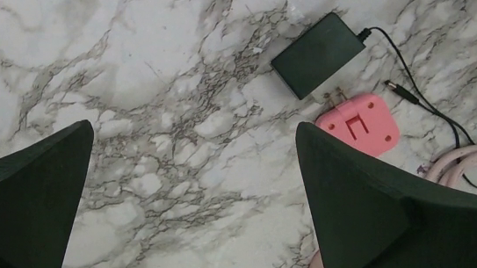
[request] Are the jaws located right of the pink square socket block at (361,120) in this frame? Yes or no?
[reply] No
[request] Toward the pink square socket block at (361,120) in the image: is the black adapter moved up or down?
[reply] Down
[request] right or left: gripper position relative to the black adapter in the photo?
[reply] Left
